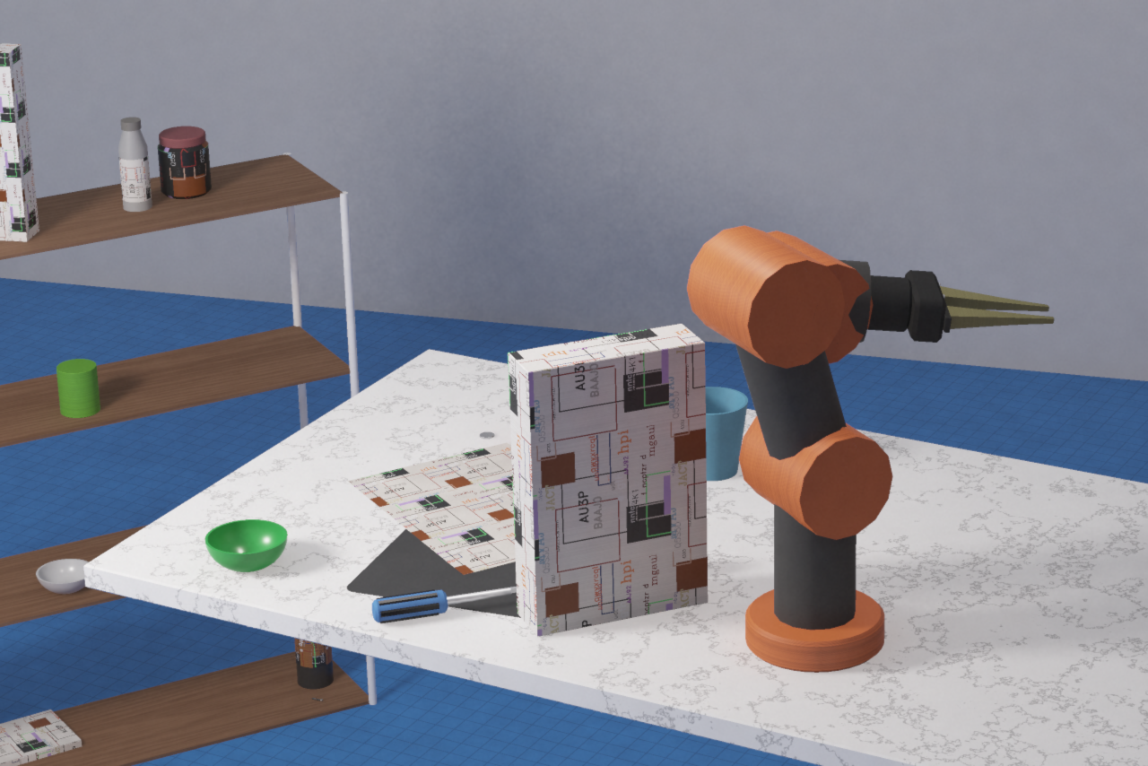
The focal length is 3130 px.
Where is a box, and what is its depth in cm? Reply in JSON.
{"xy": [609, 478], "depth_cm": 321.6}
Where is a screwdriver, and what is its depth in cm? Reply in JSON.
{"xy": [426, 604], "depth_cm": 328.7}
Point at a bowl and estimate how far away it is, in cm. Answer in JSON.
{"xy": [247, 544], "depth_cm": 346.1}
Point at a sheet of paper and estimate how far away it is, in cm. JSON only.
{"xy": [454, 505], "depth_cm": 356.3}
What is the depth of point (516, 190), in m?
6.584
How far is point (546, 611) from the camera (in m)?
3.243
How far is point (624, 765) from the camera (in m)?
4.903
